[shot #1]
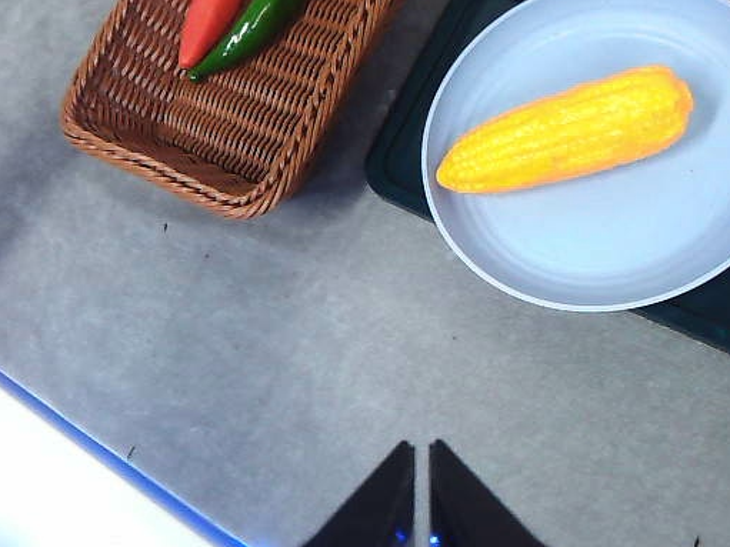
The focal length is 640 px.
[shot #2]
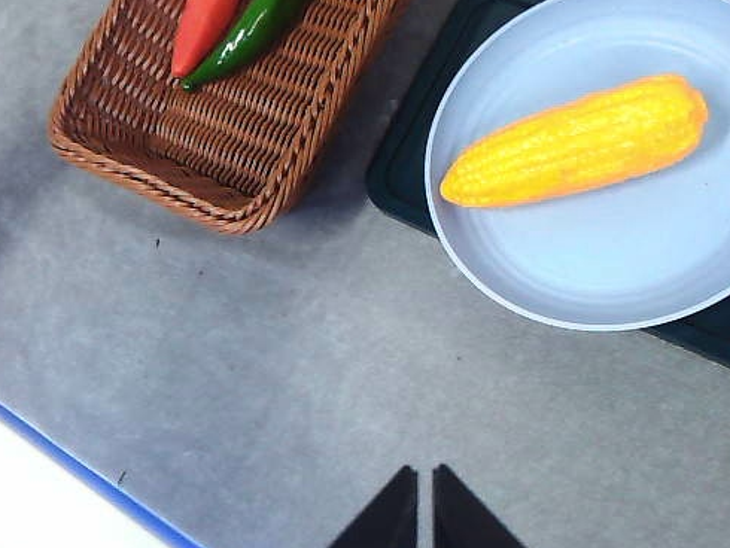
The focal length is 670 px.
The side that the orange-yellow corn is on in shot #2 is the right.
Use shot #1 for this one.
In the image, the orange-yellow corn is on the right.
